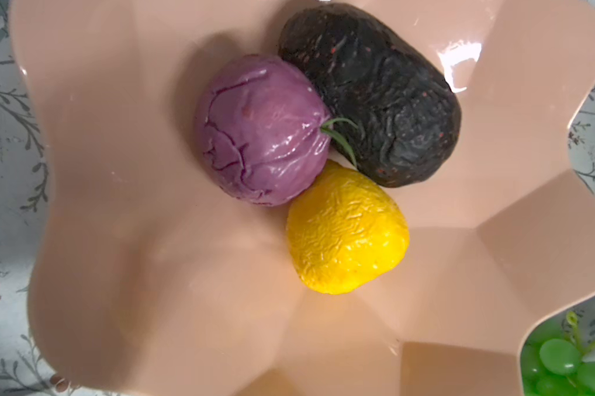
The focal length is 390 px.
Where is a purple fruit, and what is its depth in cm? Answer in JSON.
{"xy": [260, 129], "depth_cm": 14.5}
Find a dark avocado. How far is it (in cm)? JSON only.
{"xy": [369, 93], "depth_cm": 16.0}
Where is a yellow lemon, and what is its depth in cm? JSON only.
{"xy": [349, 225], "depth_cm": 15.8}
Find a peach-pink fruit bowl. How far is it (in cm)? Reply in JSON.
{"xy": [175, 287], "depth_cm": 16.7}
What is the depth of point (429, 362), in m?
0.187
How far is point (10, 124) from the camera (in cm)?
17.5
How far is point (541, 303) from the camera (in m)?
0.184
